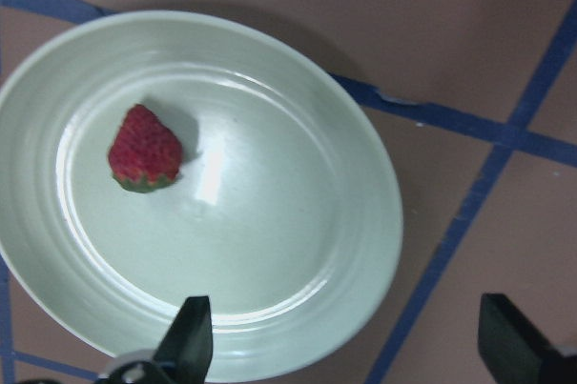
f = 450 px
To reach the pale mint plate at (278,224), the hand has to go left.
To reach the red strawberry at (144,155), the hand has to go left.
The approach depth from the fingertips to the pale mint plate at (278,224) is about 70 millimetres.
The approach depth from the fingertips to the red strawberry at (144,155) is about 42 millimetres.
